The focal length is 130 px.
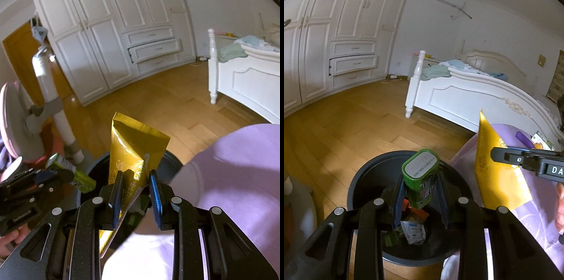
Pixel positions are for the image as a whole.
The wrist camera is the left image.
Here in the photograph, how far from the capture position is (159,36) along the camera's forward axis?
153.8cm

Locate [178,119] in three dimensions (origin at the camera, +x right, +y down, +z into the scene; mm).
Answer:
(325, -166, 1069)

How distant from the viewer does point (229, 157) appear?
165mm

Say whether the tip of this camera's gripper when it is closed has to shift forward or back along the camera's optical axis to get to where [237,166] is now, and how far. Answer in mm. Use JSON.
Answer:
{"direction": "forward", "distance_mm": 24}

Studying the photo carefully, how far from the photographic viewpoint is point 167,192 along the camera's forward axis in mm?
92

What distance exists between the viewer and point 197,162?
17.9 cm

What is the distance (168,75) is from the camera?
1.785m

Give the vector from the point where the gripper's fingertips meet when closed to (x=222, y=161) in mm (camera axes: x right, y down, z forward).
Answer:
(124, -10, 37)

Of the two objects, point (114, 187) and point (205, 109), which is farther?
point (205, 109)

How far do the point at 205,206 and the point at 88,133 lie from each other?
1.255 m

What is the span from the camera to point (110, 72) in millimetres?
1594

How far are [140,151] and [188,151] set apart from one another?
78.8cm

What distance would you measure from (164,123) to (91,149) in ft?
2.118

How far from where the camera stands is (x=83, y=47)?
1.228 metres

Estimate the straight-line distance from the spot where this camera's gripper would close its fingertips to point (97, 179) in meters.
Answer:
0.266

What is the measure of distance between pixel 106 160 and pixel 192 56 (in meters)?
2.544

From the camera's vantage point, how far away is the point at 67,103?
80.79 inches

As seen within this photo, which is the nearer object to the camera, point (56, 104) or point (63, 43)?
point (56, 104)

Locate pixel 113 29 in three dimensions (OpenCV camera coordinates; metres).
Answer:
(-0.319, -1.409, 1.234)

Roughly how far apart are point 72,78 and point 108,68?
0.487 m

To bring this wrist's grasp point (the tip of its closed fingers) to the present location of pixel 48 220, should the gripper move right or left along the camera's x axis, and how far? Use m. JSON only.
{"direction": "left", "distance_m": 0.047}

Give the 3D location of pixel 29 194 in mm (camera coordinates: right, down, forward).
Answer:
(-122, 60, 101)

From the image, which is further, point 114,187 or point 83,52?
point 83,52

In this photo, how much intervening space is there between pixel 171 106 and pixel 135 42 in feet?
3.626

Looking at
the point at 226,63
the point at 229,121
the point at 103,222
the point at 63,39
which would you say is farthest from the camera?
the point at 63,39

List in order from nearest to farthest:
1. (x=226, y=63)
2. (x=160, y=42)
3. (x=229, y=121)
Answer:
1. (x=226, y=63)
2. (x=229, y=121)
3. (x=160, y=42)

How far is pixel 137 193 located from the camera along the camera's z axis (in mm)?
107
